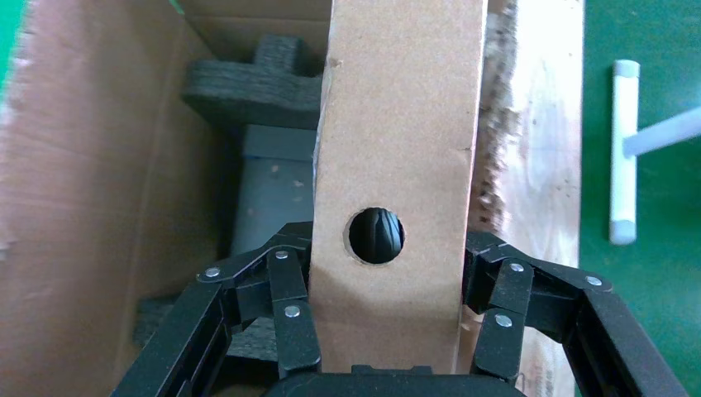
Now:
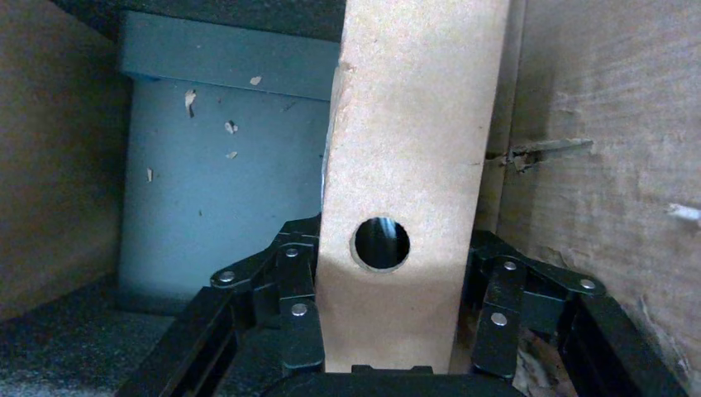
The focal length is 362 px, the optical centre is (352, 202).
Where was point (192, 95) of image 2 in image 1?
[276, 166]
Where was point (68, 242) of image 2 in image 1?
[203, 251]
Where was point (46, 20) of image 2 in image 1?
[211, 133]
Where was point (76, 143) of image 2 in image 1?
[213, 195]
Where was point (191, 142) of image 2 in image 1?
[275, 193]
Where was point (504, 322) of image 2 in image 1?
on the gripper
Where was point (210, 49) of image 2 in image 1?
[289, 143]
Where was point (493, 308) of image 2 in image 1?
on the gripper
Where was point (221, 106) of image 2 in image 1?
[292, 172]
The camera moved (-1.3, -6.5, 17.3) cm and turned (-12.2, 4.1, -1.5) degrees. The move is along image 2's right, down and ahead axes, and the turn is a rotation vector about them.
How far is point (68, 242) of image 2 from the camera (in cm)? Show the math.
Match in image 1: (203, 251)
Lens distortion: small
Corrected for the turn = (203, 251) rotated by (12.2, -4.1, 1.5) degrees = (172, 169)
Parallax in x = 172 - 68 = 104 px
Pixels from centre = 172 - 352 = -180 px
Depth = (focal length * move right - pixels from centre * move ahead) / parallax = (362 * (-1.3) - (-180) * 17.3) / 104 = (-470.6 - (-3114)) / 104 = 2643.4 / 104 = 25.4 cm
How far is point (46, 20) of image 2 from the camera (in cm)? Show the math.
Match in image 1: (211, 133)
Lens distortion: small
Corrected for the turn = (211, 133) rotated by (12.2, -4.1, 1.5) degrees = (172, 40)
Parallax in x = 172 - 46 = 126 px
Pixels from centre = 172 - 352 = -180 px
Depth = (focal length * move right - pixels from centre * move ahead) / parallax = (362 * (-1.3) - (-180) * 17.3) / 126 = (-470.6 - (-3114)) / 126 = 2643.4 / 126 = 21.0 cm
